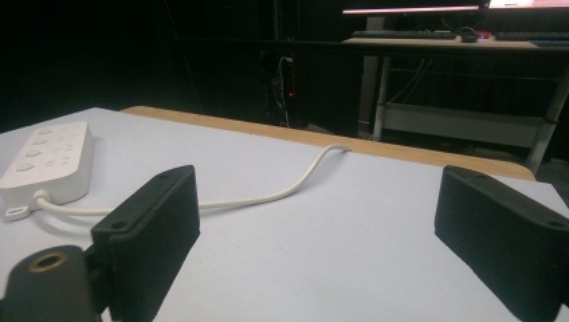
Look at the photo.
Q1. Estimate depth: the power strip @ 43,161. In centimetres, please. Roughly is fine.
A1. Approximately 34 cm

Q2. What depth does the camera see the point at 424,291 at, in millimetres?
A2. Approximately 208 mm

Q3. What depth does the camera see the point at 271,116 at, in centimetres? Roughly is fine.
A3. Approximately 214 cm

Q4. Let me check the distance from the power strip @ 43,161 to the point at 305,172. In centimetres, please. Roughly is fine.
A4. Approximately 31 cm

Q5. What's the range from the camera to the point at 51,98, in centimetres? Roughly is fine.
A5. Approximately 104 cm

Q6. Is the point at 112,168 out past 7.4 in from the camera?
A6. Yes

